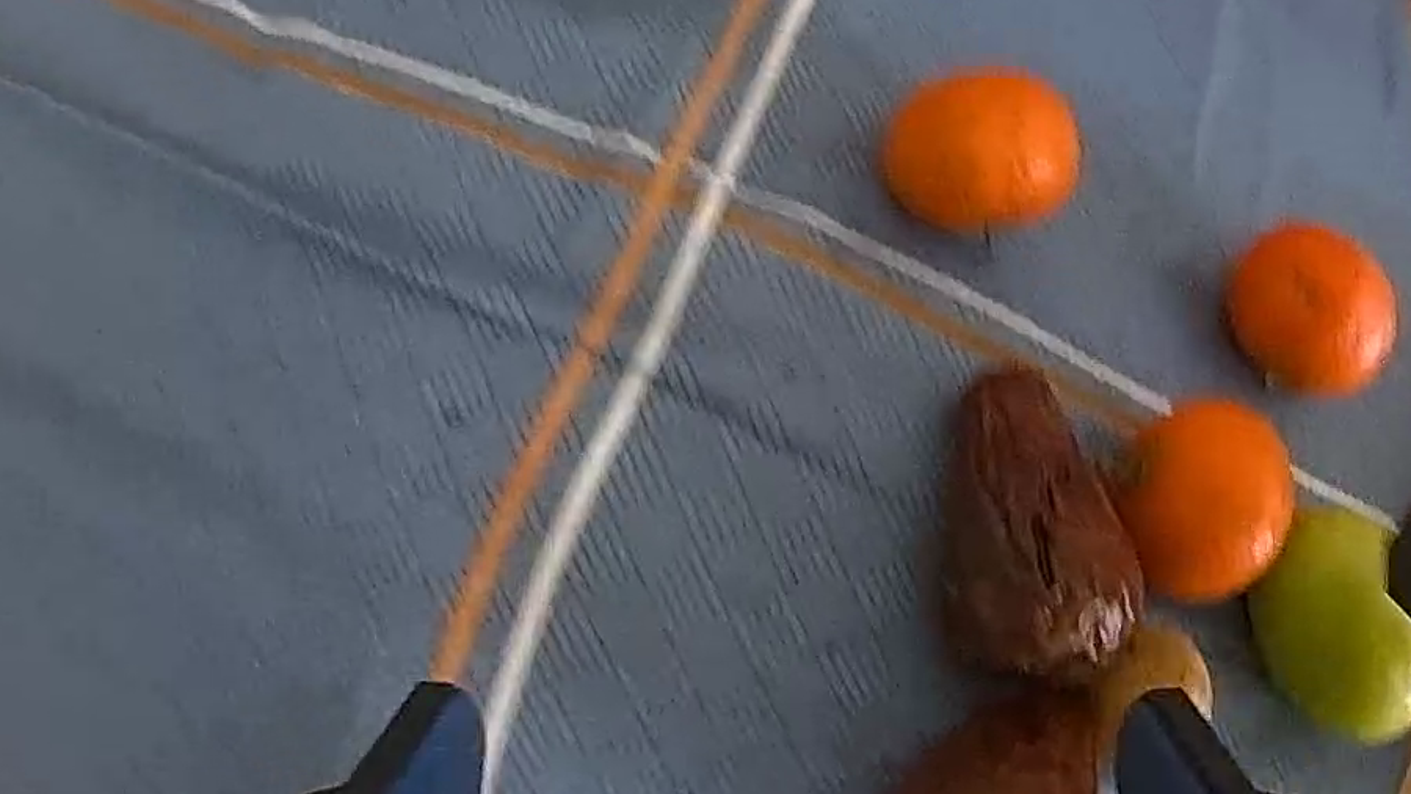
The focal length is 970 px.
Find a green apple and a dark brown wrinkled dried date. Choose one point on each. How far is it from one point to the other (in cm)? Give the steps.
Green apple: pixel (1339, 645), depth ~ 15.8 cm
Dark brown wrinkled dried date: pixel (1043, 582), depth ~ 14.3 cm
Gap across the image ~ 6.7 cm
Depth gap = 15.8 - 14.3 = 1.5 cm
Total distance = sqrt(gap across the image**2 + depth gap**2) = sqrt(6.7**2 + 1.5**2) = 6.9 cm
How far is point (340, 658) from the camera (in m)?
0.14
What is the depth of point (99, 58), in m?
0.15
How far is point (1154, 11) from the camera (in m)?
0.22
